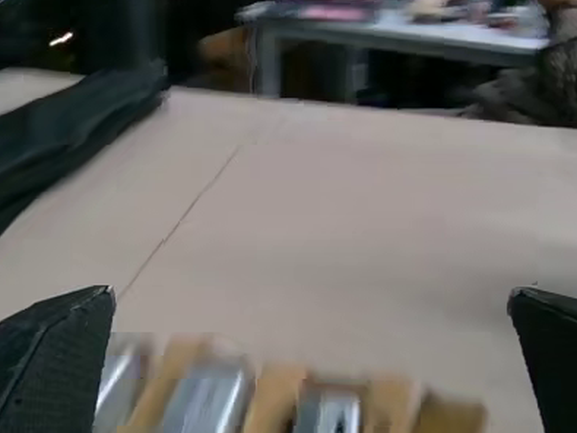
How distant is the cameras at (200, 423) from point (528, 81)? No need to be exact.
approx 1013 mm

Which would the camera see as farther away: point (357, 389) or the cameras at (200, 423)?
Point (357, 389) is the more distant one.

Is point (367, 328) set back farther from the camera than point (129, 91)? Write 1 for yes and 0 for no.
0

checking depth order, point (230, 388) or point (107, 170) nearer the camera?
That's point (230, 388).

